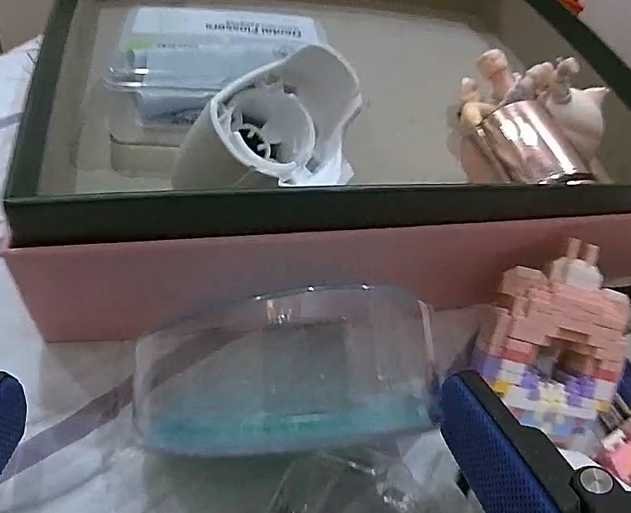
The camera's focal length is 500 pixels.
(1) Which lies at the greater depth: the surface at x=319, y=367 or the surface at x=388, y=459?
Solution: surface at x=388, y=459
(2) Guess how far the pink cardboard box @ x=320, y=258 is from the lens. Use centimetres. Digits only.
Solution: 12.5
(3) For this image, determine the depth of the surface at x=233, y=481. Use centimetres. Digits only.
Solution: 12.0
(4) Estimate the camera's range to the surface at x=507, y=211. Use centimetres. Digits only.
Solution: 13.1
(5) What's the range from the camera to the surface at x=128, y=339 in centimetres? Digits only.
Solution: 13.6
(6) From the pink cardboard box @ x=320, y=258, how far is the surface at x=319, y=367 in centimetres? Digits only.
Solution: 3.6
